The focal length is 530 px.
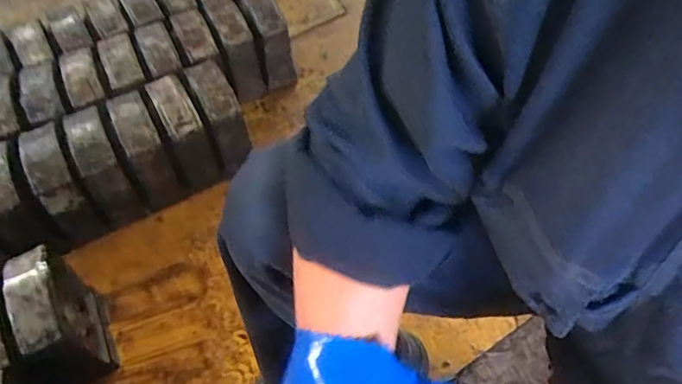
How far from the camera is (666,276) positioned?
0.235m

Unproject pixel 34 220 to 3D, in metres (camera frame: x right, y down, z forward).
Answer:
(-0.504, 0.046, 0.863)

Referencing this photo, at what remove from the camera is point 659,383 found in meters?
0.279

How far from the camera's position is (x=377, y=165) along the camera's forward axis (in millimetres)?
289

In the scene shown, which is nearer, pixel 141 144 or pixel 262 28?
pixel 141 144

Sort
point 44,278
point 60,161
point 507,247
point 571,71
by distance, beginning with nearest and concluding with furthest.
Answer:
point 571,71 < point 507,247 < point 44,278 < point 60,161

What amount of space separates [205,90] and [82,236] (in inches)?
13.34

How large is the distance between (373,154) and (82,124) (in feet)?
2.660

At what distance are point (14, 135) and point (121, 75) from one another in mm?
218

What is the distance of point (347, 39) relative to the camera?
1176mm

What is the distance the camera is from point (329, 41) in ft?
3.869

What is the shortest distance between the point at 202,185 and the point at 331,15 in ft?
1.841

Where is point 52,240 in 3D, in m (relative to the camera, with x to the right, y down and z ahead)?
(-0.498, 0.083, 0.907)

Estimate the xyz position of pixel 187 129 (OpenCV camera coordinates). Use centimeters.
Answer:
(-26.1, -10.7, 89.7)

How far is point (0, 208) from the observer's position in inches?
32.28

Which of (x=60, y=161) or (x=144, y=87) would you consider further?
(x=144, y=87)

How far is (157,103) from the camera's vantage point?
36.12 inches

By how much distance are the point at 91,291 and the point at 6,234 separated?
0.162m

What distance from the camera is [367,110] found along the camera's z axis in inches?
11.00

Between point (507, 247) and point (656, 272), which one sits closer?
point (656, 272)

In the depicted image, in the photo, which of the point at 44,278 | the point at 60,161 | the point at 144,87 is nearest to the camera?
the point at 44,278

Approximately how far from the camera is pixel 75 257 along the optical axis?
2.966 feet

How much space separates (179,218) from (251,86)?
320 millimetres
